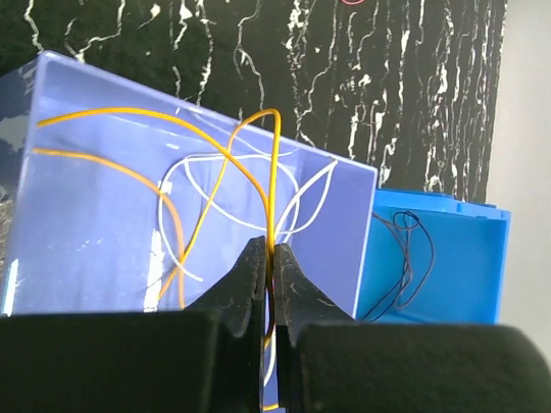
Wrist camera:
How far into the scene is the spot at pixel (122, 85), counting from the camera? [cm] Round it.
15 centimetres
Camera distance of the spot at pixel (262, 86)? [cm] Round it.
30 centimetres
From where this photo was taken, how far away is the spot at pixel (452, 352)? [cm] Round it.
3 centimetres
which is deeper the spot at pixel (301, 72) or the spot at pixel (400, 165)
the spot at pixel (400, 165)
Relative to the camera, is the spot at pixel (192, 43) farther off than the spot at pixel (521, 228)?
no
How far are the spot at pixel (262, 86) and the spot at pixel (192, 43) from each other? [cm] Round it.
7 centimetres
